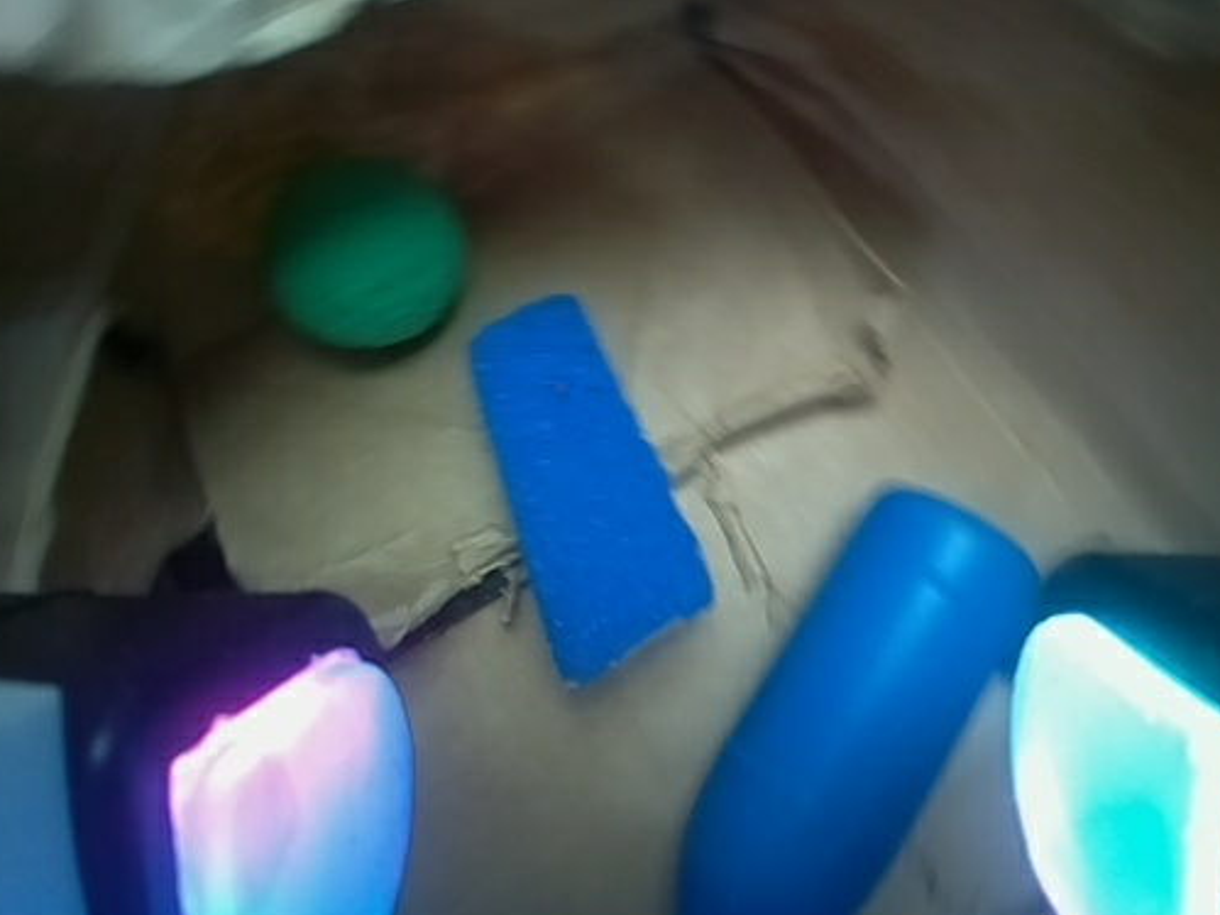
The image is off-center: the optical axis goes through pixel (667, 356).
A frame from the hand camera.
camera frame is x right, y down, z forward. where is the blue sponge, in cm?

(-0.9, 3.5, 13.5)

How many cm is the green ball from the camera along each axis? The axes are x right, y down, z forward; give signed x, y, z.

(-5.8, -2.1, 15.5)

